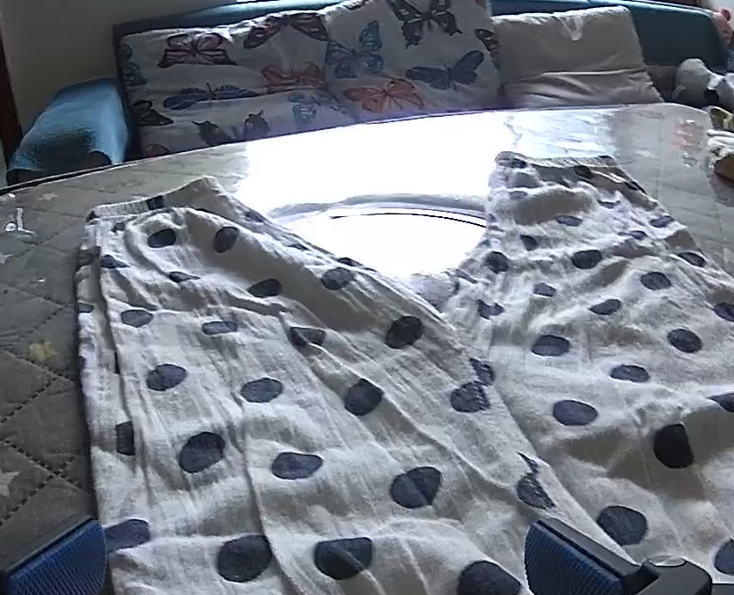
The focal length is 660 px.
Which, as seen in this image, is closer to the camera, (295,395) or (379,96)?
(295,395)

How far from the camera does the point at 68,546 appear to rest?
0.362 feet

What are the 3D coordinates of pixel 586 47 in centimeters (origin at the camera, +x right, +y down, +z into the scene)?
(75.8, -87.0, 205.9)

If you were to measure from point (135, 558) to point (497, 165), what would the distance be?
1.448 ft

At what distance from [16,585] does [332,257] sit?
341 millimetres

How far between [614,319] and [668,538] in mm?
157

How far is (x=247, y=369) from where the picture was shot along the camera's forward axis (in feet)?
1.08

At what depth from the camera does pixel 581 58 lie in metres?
2.06

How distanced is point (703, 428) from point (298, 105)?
169.1 cm

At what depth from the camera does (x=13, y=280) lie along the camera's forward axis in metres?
0.42

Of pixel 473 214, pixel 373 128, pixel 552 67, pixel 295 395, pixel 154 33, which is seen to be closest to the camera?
pixel 295 395

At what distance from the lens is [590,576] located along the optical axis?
10.5 centimetres

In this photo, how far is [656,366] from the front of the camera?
31.9 cm

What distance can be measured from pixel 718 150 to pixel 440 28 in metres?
1.51

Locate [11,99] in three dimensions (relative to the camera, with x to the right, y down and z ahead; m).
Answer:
(-1.144, -0.682, 1.870)

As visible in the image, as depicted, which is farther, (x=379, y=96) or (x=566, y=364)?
(x=379, y=96)

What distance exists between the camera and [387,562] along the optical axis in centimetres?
20.4

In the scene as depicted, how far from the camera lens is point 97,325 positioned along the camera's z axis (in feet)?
1.17

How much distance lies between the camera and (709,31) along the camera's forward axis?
90.15 inches

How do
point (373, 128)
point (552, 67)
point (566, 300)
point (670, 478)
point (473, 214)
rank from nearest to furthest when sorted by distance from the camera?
point (670, 478), point (566, 300), point (473, 214), point (373, 128), point (552, 67)

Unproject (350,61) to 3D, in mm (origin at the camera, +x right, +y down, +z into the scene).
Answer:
(-40, -708, 1885)

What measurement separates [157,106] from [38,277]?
1440 millimetres

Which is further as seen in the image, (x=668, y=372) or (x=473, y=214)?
(x=473, y=214)
